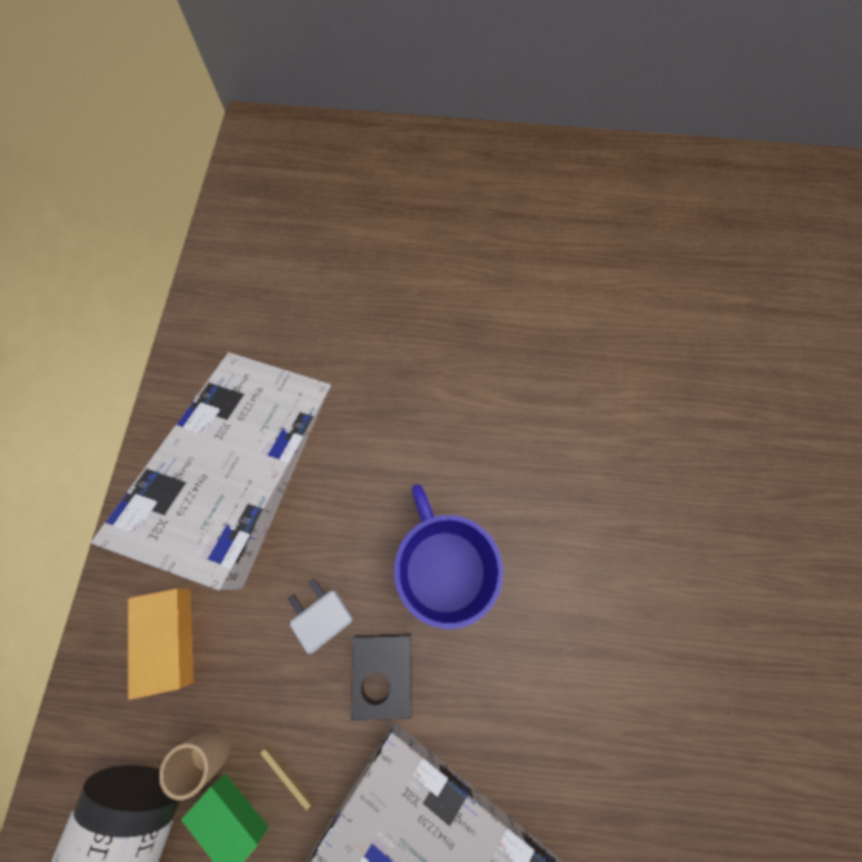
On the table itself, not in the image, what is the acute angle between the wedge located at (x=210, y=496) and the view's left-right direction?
~72 degrees
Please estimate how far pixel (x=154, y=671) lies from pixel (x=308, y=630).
~125 mm
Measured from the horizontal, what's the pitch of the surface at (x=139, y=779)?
~90 degrees
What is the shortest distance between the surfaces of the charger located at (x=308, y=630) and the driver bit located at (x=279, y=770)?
~76 mm
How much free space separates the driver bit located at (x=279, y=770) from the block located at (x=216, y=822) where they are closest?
~28 mm
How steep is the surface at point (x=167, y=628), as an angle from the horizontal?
~0 degrees
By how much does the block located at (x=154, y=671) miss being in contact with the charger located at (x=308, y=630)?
~88 mm
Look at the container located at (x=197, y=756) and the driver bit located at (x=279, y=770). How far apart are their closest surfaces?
~26 mm
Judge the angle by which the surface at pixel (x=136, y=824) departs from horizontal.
~39 degrees
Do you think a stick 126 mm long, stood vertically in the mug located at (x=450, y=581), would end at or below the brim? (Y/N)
N
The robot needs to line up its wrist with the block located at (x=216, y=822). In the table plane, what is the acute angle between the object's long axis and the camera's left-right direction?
~43 degrees
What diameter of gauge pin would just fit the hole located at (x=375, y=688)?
~24 mm
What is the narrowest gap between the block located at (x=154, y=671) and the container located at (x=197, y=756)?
~38 mm
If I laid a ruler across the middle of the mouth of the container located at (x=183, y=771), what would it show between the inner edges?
~30 mm
